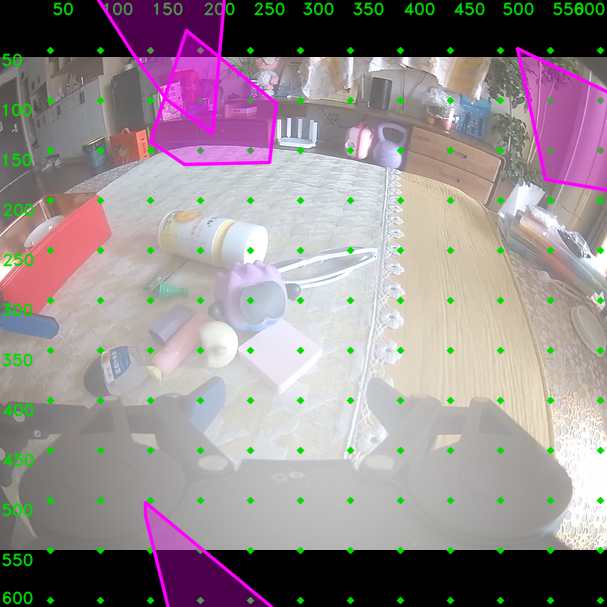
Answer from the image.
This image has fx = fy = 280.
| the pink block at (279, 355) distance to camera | 18.5 centimeters |
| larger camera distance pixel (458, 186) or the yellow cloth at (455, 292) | Pixel (458, 186) |
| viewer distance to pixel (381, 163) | 134.2 centimeters |
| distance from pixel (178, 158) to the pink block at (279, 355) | 49.8 centimeters |
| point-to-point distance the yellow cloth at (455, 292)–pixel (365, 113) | 144.7 centimeters |
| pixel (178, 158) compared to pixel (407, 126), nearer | Pixel (178, 158) |
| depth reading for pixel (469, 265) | 28.6 centimeters |
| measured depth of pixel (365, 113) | 120.9 centimeters |
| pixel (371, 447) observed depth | 15.5 centimeters |
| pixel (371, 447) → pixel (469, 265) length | 24.8 centimeters |
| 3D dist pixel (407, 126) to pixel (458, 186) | 41.9 centimeters |
